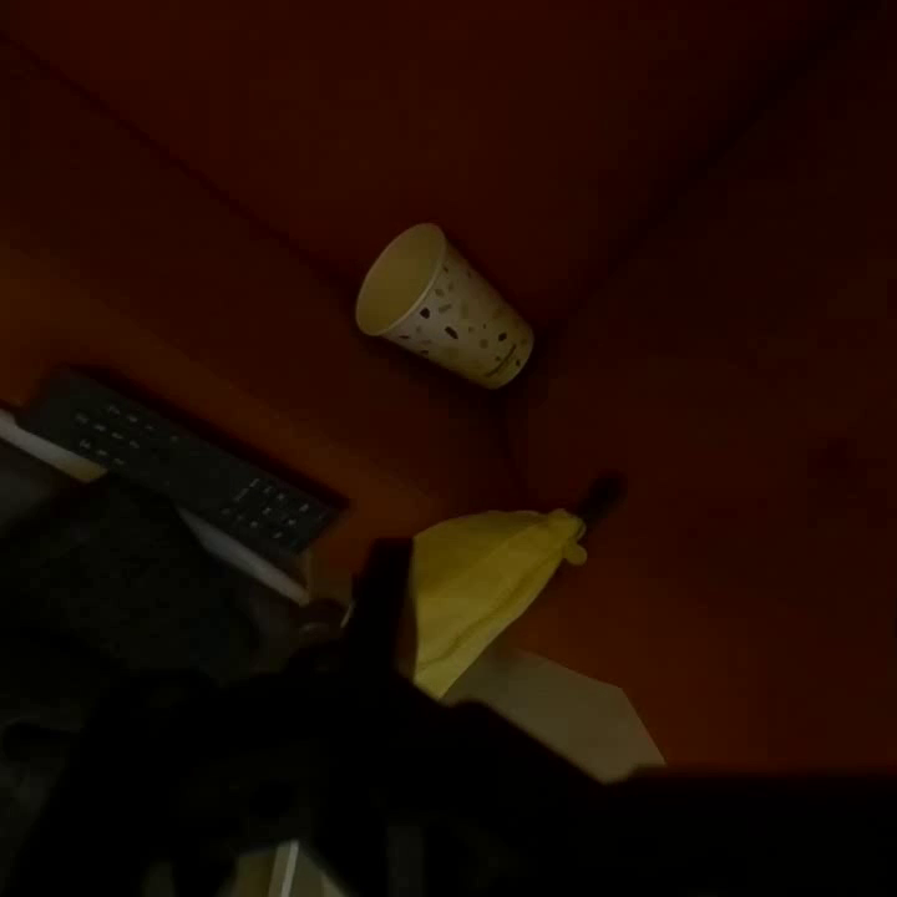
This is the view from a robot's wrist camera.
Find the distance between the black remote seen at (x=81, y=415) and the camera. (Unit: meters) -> 0.44m
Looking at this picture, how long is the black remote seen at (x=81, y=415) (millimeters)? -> 166mm
